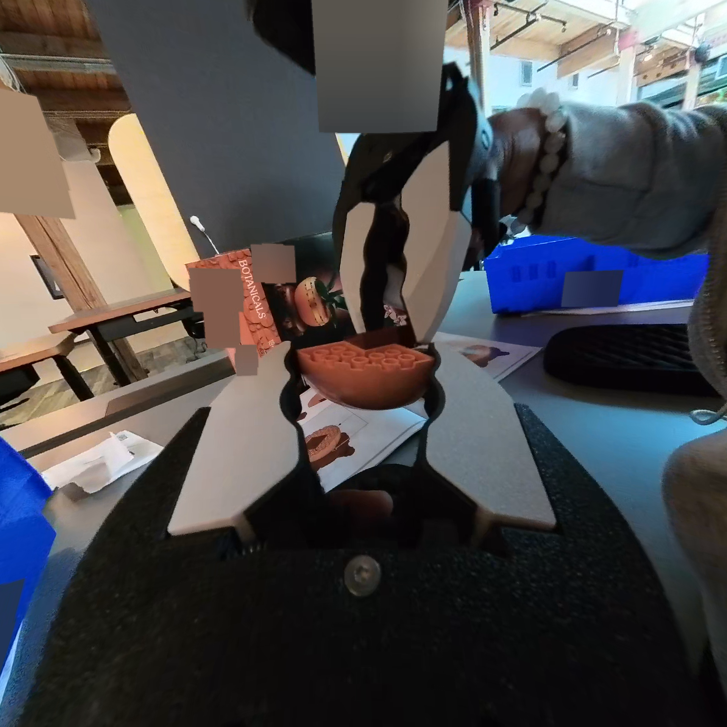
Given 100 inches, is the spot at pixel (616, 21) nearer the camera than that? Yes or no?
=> No
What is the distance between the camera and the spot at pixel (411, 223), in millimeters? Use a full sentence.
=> The spot at pixel (411, 223) is at a depth of 141 millimeters.
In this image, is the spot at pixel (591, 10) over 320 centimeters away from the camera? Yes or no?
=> Yes
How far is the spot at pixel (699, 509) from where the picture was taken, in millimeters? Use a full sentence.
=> In this image, the depth of the spot at pixel (699, 509) is roughly 92 millimeters.
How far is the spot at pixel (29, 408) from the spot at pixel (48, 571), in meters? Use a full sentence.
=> A string stretched from the spot at pixel (29, 408) to the spot at pixel (48, 571) would measure 3.878 meters.
